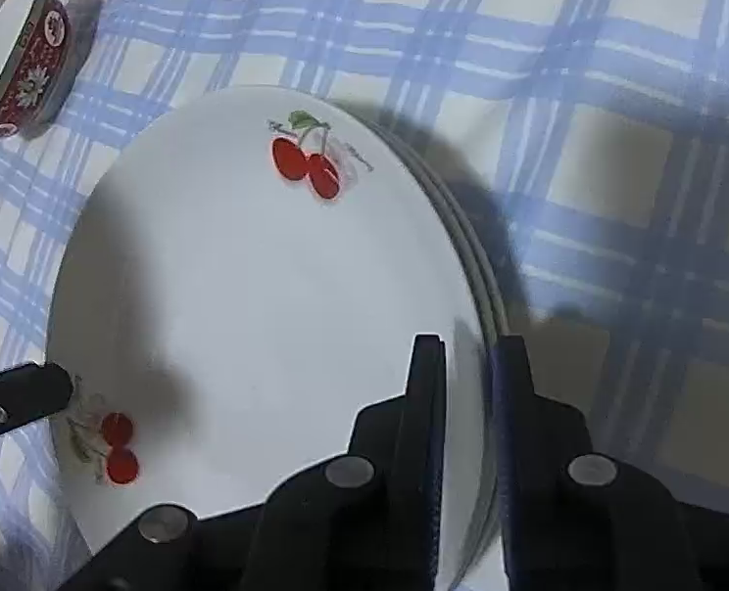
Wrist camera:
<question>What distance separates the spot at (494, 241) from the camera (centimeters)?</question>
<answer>16.6</answer>
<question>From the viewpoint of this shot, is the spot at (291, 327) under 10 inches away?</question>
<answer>Yes.</answer>
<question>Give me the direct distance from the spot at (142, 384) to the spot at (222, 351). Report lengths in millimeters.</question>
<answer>42</answer>
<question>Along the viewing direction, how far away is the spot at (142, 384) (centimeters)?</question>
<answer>22.6</answer>
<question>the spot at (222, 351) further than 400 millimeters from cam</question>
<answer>No.</answer>
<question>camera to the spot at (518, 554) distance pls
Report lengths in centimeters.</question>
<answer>7.2</answer>
